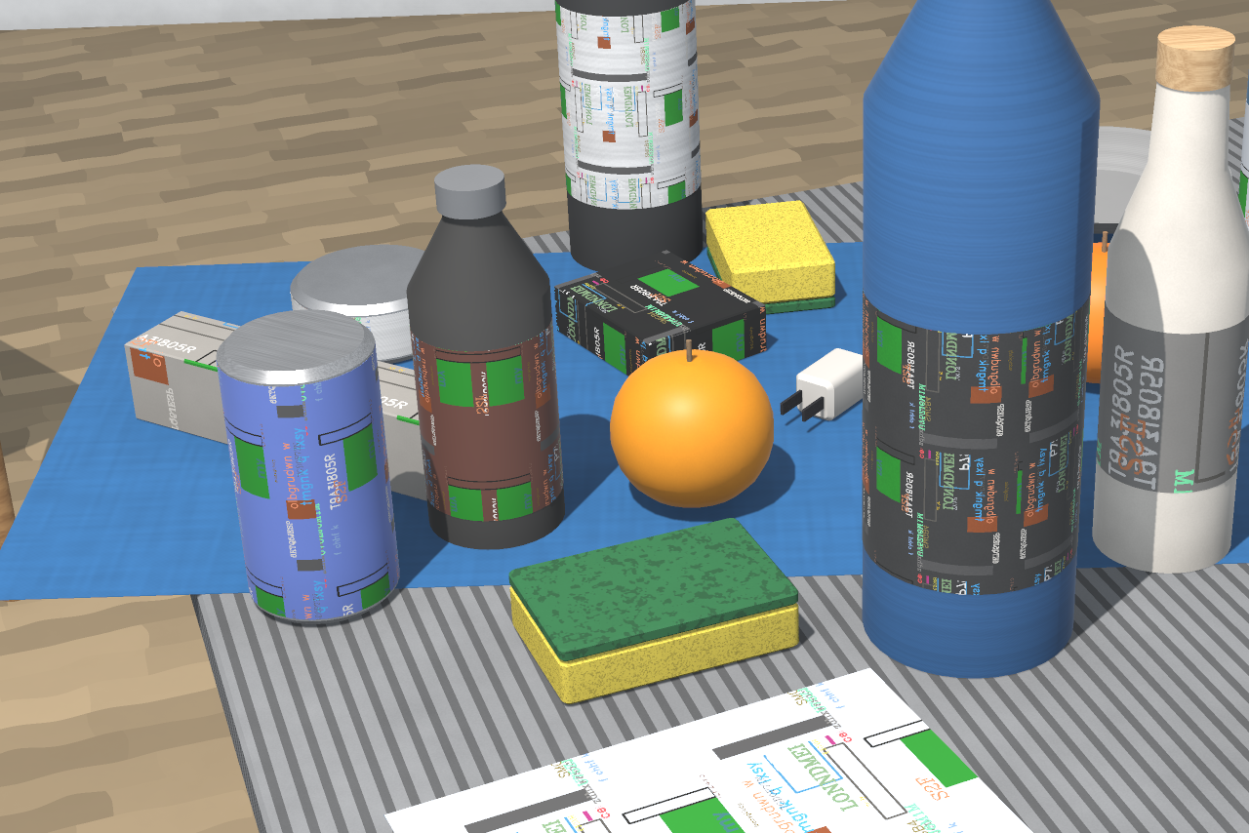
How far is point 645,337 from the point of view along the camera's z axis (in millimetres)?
1183

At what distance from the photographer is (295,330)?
3.249 feet

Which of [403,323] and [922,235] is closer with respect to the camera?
[922,235]

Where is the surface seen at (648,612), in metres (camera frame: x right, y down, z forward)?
(0.010, 0.079, 0.960)

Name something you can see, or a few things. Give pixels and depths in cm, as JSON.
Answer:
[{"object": "sponge", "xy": [772, 256], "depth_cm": 126.2}, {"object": "can", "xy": [309, 464], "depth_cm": 97.3}]

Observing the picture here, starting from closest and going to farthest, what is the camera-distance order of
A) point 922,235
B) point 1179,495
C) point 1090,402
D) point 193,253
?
point 922,235, point 1179,495, point 1090,402, point 193,253

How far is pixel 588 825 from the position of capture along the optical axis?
0.86 metres

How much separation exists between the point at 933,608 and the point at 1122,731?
0.09 meters

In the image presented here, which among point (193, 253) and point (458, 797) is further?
point (193, 253)

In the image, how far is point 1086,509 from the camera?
42.09 inches

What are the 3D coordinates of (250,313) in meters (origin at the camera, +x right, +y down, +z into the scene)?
(-0.205, -0.056, 1.295)

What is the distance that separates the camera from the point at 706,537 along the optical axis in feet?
3.31

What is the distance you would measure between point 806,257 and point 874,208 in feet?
1.21

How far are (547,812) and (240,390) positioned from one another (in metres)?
0.22

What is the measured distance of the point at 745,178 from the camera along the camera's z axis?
3.01 metres

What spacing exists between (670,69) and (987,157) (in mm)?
441

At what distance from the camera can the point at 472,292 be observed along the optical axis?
100.8 cm

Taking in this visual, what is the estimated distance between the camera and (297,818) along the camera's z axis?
2.937 feet
